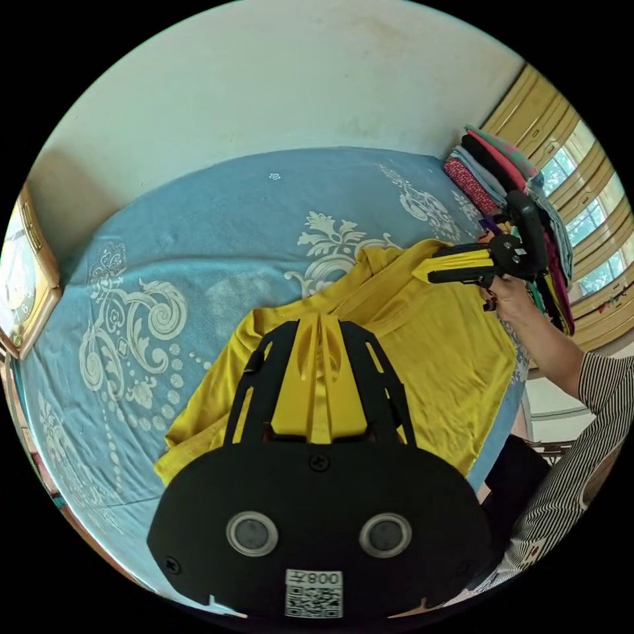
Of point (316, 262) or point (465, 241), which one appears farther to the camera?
point (465, 241)

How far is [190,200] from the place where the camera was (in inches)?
12.52

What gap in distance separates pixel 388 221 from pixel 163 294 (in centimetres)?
53.9

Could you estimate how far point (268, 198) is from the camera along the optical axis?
14.24 inches

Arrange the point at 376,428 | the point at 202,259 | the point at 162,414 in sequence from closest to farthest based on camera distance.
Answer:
1. the point at 376,428
2. the point at 162,414
3. the point at 202,259

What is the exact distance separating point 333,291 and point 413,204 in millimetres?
471

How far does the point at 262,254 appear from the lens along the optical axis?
32.0 cm

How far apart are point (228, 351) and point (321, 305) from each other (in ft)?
0.546

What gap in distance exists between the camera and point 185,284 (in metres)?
0.274

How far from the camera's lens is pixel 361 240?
0.386m

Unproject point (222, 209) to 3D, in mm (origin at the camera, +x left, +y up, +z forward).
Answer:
(210, 245, 329)

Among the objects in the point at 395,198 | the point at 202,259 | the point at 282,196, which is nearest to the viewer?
the point at 202,259

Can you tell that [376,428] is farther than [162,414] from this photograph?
No

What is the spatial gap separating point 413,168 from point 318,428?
1031 millimetres

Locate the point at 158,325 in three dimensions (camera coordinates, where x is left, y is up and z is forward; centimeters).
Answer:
(27.1, -0.7, 24.4)

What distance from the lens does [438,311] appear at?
0.365 meters

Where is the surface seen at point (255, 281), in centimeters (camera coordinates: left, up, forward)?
(10.9, 6.9, 30.4)

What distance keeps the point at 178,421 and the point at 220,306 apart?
0.636 ft

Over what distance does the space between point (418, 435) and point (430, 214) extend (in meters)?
0.651

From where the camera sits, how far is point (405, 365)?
1.029 feet

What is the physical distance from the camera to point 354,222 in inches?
15.67

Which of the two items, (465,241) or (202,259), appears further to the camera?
(465,241)

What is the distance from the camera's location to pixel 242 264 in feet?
1.002
